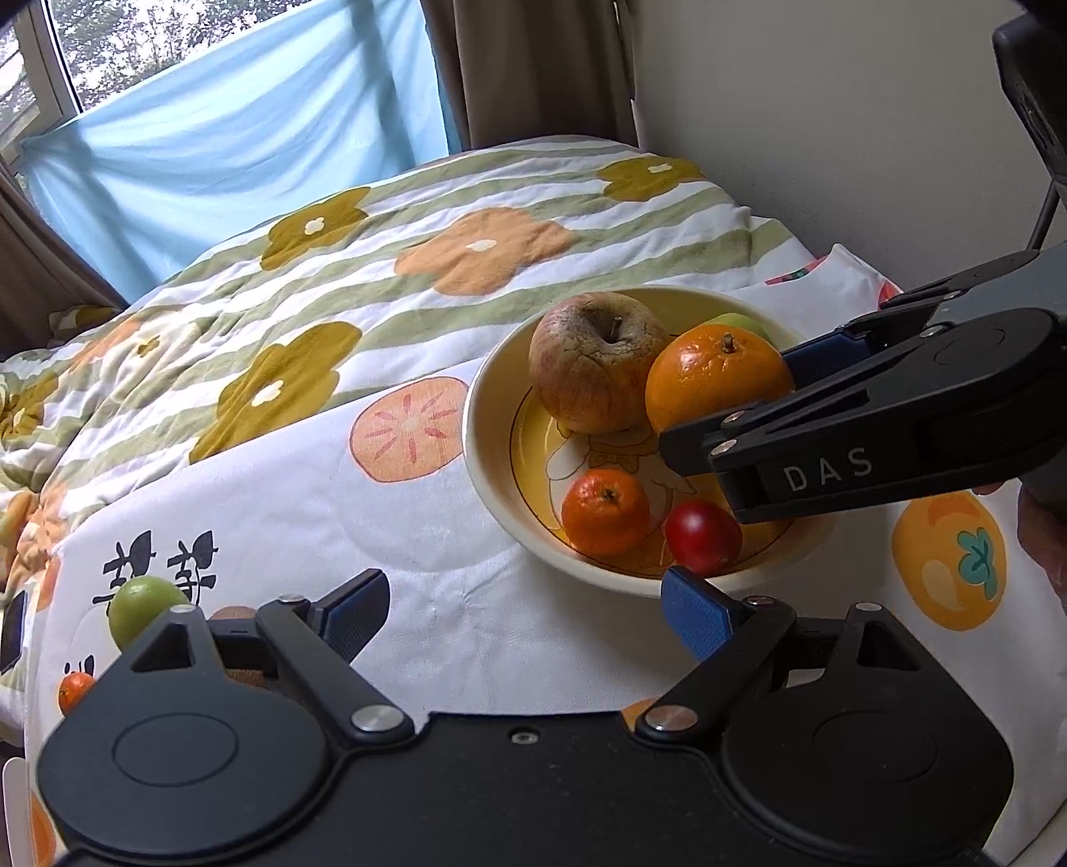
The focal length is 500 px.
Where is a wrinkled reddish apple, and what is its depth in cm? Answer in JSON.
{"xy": [594, 347], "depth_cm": 21.6}
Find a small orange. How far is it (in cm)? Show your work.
Location: (605, 504)
Opposite edges: (561, 512), (649, 512)
Apparent span = 649 − 561 = 88 px
Actual span ≈ 3.7 cm
Distance from the camera = focal length × actual span ÷ apparent span = 500 × 3.7 ÷ 88 = 21.0 cm
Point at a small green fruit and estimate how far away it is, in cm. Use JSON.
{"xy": [146, 597], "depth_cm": 19.8}
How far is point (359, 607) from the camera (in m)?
0.12
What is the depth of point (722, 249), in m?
0.65
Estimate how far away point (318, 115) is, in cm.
107.3
